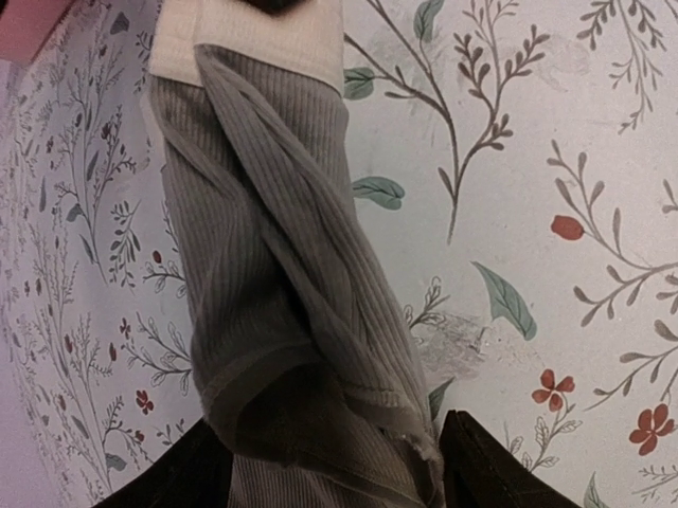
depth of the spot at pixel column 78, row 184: 0.21 m.
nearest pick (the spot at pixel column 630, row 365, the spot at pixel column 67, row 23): The spot at pixel column 630, row 365.
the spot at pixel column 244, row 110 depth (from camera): 0.08 m.
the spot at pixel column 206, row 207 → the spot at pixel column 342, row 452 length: 0.08 m.
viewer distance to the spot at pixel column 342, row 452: 0.10 m.
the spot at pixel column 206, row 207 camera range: 0.09 m.
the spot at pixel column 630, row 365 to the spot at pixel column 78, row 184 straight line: 0.32 m.
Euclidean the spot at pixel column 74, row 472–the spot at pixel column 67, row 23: 0.46 m.
